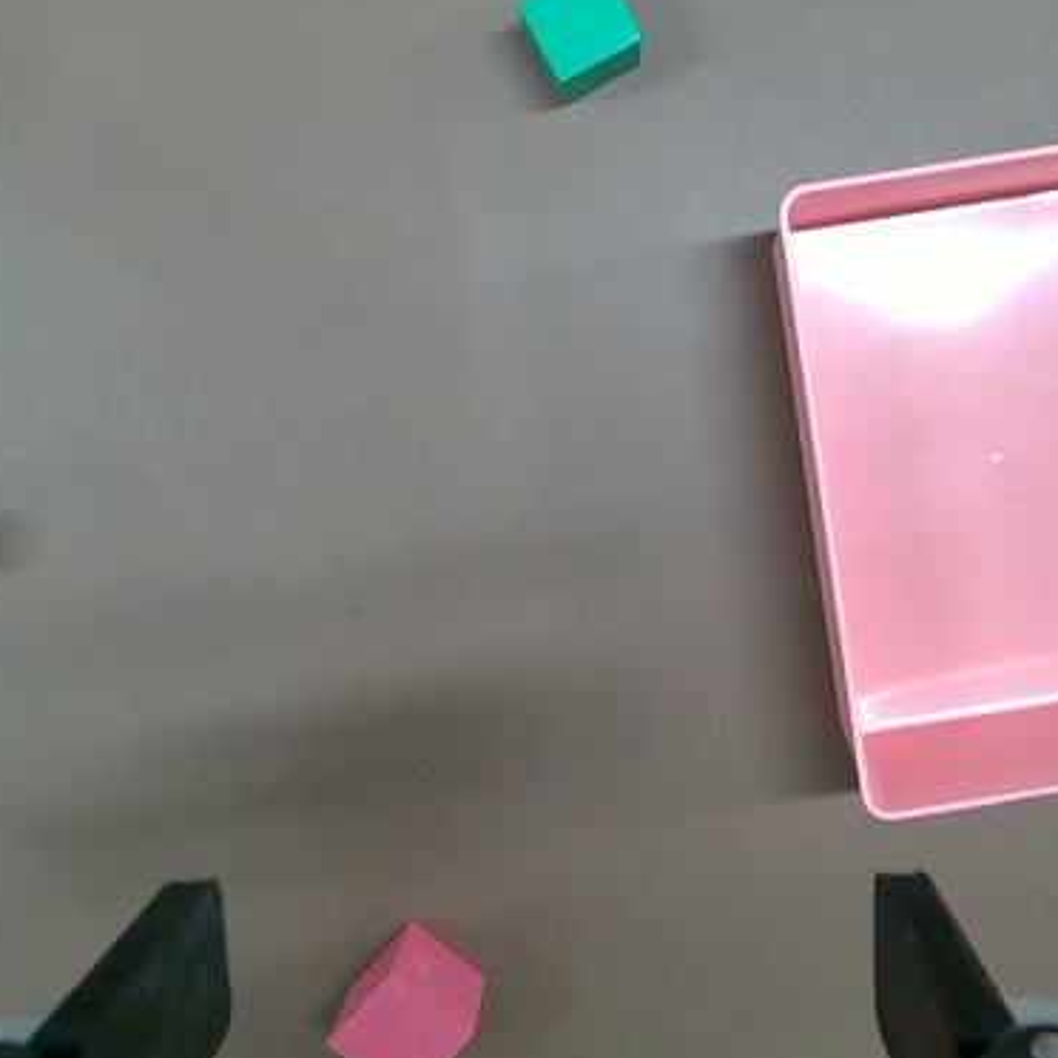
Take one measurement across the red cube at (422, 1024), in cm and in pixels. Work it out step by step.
True size ~ 7.3 cm
Endpoints: (362, 973), (457, 1054)
Apparent size = sqrt((457 - 362)**2 + (1054 - 973)**2) = 125 px
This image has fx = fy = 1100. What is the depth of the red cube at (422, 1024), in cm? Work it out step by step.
Distance = focal length * true size / apparent size = 1100 * 7.3 / 125 = 64.2 cm
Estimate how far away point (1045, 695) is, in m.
0.656
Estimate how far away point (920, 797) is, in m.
0.575
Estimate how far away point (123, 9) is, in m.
0.611
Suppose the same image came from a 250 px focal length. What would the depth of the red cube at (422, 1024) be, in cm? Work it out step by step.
Distance = focal length * true size / apparent size = 250 * 7.3 / 125 = 14.6 cm
